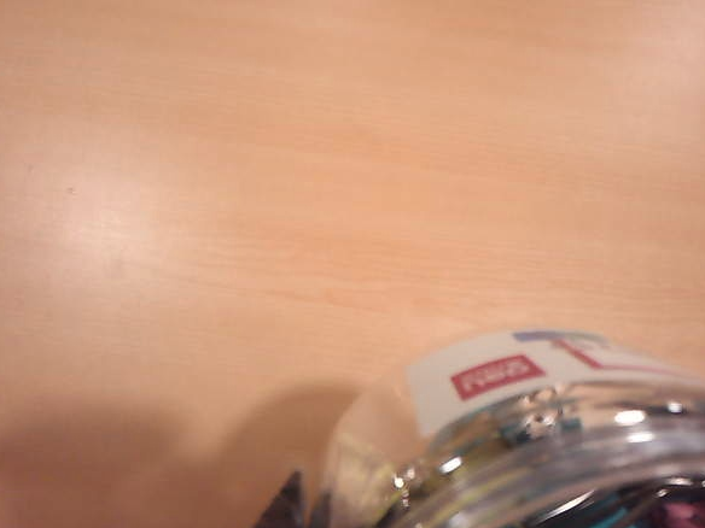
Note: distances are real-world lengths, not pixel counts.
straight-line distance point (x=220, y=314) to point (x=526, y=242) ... 15.8 cm
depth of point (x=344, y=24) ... 32.0 cm
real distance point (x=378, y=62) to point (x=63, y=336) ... 22.0 cm
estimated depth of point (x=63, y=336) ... 26.9 cm
